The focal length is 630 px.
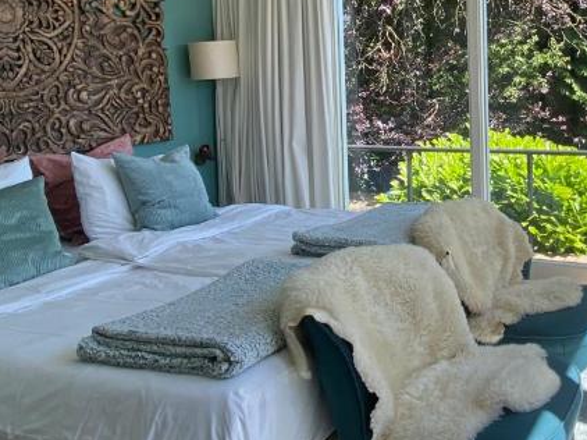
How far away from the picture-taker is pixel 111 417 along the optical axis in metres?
1.85

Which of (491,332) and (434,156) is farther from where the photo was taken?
(434,156)

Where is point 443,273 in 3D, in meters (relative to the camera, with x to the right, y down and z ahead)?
(0.50, 0.17, 2.09)

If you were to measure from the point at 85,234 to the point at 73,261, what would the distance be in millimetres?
423

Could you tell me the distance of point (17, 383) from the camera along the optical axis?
2.06m

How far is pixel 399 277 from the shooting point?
6.48 ft

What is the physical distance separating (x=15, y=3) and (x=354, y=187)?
2224 mm

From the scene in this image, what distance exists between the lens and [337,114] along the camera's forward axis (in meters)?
4.23

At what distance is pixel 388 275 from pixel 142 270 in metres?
1.28

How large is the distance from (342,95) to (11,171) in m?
1.95

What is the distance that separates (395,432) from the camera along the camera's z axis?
1717 millimetres

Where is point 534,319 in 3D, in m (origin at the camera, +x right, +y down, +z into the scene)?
(0.90, 0.37, 2.30)

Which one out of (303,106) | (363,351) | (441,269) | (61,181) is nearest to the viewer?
(363,351)

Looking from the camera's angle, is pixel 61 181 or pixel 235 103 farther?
pixel 235 103

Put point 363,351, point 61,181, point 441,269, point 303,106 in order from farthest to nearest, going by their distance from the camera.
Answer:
1. point 303,106
2. point 61,181
3. point 441,269
4. point 363,351

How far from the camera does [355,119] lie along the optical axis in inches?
170

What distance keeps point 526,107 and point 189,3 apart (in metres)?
2.36

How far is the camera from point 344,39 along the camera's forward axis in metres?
4.22

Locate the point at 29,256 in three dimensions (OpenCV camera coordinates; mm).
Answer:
(-988, 109, 2867)

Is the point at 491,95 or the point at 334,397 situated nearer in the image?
the point at 334,397

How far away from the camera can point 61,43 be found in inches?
143

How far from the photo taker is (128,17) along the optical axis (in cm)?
392

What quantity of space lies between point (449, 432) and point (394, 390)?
9.1 inches
